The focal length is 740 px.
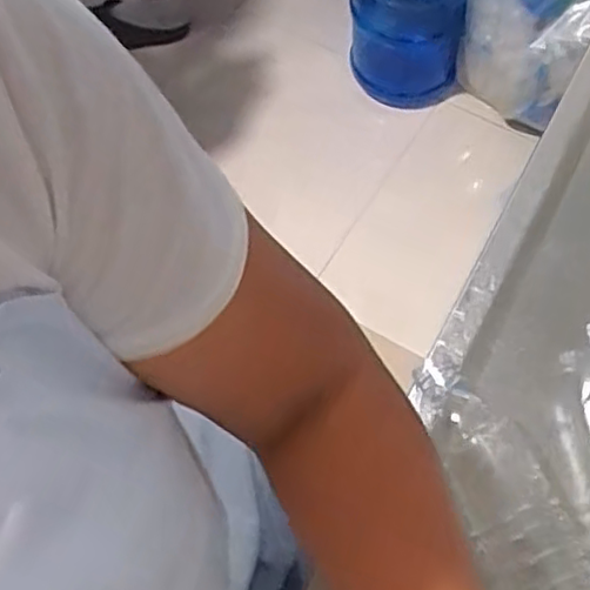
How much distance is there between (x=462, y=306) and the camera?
54.8cm

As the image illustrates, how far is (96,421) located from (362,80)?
5.280 ft

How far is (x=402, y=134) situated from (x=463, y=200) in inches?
12.13

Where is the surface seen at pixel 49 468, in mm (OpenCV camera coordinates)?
(-69, 49, 227)

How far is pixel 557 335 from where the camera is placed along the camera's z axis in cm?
54.2

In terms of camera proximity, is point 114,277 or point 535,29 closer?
point 114,277

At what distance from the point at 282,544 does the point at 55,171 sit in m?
0.496

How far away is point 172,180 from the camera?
0.813ft

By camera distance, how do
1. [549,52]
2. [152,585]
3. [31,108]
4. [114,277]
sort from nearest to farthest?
[31,108]
[114,277]
[152,585]
[549,52]

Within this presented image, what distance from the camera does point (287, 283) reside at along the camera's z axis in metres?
0.333

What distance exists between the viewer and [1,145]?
0.660 ft

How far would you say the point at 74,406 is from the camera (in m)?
0.245

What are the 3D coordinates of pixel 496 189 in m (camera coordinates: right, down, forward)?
(0.542, -0.282, 1.924)

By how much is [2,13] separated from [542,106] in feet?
5.084

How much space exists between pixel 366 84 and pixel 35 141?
161.9 cm

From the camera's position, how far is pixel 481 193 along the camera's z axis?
6.435 ft

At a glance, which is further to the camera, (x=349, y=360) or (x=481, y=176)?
(x=481, y=176)

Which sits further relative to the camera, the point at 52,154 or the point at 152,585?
the point at 152,585

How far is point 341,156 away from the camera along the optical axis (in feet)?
6.767

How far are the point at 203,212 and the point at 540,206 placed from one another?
0.420 metres

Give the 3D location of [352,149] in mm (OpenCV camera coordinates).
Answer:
(158, -402, 2012)

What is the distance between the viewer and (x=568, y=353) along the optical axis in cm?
53.4

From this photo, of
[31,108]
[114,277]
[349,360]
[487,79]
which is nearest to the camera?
[31,108]
